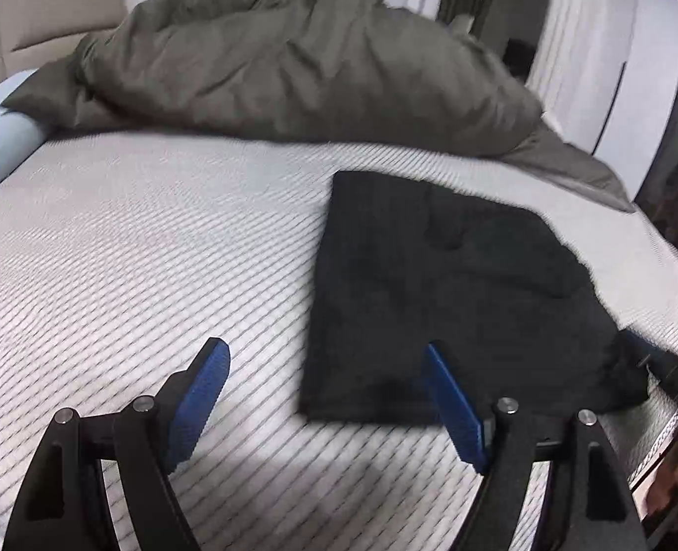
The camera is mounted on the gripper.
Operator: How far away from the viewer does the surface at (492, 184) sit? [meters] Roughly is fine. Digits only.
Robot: 0.53
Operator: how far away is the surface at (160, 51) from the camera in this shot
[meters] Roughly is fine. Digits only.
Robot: 0.41
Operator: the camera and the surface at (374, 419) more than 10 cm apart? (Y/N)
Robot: Y
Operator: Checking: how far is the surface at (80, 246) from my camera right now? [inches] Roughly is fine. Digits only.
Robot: 9
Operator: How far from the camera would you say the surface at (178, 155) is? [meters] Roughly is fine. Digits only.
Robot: 0.40
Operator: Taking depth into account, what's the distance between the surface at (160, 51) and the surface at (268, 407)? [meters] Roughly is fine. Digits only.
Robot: 0.66
